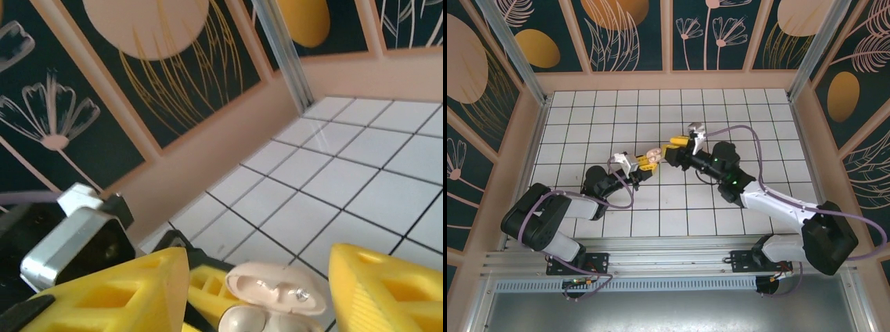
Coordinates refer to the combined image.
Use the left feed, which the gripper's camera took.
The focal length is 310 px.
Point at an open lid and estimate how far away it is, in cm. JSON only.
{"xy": [274, 288], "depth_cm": 15.2}
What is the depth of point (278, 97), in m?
0.842
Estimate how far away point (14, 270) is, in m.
0.204
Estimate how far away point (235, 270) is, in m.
0.160
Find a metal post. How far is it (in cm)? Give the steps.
Pixel: (274, 26)
Endpoints: (265, 36), (286, 27)
Size in pixels = sqrt((286 - 265)^2 + (36 - 27)^2) = 23 px
Physical size: about 5.7 cm
Distance = focal length * physical size / size in pixels = 310 * 5.7 / 23 = 76.8 cm
